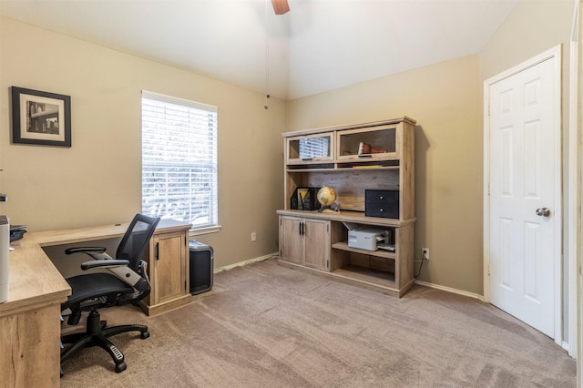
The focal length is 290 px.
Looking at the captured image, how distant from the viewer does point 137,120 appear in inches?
121

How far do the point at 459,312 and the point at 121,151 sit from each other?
11.8 ft

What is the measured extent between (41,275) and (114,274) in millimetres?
673

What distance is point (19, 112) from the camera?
2387 mm

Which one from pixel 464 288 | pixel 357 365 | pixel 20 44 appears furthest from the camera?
pixel 464 288

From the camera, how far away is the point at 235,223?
160 inches

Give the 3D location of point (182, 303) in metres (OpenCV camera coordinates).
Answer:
(-1.04, 1.05, 2.81)

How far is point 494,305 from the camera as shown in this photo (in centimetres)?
279

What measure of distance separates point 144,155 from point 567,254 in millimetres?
3818

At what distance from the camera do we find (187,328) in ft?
7.79

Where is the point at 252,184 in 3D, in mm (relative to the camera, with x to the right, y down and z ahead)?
(-563, -139, 4270)

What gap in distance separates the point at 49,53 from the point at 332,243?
10.9ft

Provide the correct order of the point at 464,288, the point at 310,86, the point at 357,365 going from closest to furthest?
the point at 357,365
the point at 464,288
the point at 310,86

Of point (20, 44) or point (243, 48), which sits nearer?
point (20, 44)

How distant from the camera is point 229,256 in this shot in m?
3.98

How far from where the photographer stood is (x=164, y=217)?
3352 millimetres

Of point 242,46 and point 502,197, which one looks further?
point 242,46

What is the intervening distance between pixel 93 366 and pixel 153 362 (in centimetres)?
37

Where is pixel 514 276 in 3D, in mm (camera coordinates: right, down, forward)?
(1960, 726, 2586)

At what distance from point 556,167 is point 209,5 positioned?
10.9 feet

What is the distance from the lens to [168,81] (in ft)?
10.8

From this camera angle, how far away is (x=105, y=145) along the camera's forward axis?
2871 mm

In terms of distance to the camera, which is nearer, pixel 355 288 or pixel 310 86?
pixel 355 288
